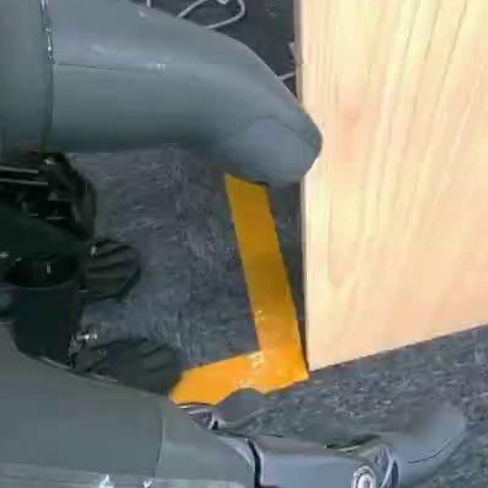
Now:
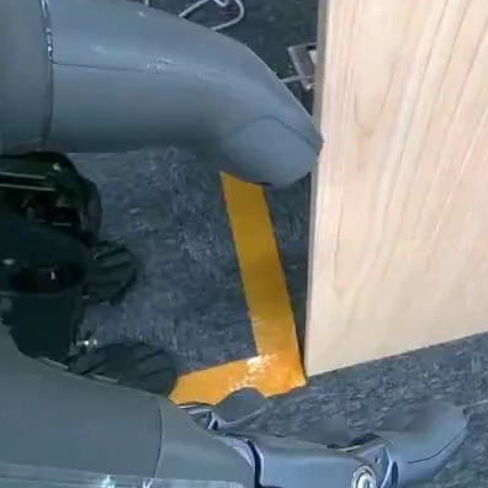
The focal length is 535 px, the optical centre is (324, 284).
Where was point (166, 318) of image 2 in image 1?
[170, 314]
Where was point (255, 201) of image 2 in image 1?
[257, 199]
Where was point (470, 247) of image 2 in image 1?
[465, 237]
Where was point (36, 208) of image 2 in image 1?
[29, 202]
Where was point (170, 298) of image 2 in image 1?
[173, 294]
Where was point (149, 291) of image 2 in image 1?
[152, 288]
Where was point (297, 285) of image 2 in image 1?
[297, 279]
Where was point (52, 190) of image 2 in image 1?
[44, 184]
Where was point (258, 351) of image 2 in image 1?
[260, 346]
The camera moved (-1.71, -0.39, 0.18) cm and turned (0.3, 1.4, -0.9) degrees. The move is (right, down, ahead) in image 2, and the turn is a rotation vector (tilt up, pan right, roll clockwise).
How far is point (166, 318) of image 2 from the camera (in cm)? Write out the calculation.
In image 1: (170, 314)
Lens distortion: small
With the camera's turn undone = (170, 314) rotated by (-0.3, -1.4, 0.9) degrees = (155, 314)
Parallax in x = 155 - 166 = -11 px
Pixels from centre = 155 - 324 = -169 px
Depth = (focal length × move right - pixels from centre × move ahead) / parallax = (535 × (-1.71) - (-169) × 0.18) / (-11) = (-914.85 - (-30.42)) / (-11) = -884.43 / (-11) = 80.4 cm
